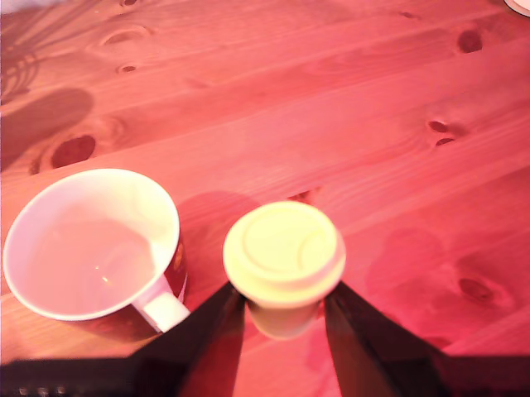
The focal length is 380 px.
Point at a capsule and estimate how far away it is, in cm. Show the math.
Location: (285, 253)
Opposite edges: (241, 292), (340, 236)
Span in pixels = sqrt((340 - 241)^2 + (292 - 236)^2) = 114 px
Physical span ≈ 3.0 cm
Distance from the camera = focal length * physical span / span in pixels = 380 * 3.0 / 114 = 10.0 cm
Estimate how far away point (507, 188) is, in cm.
29.9
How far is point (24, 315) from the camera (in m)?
0.239
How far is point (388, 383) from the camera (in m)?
0.073
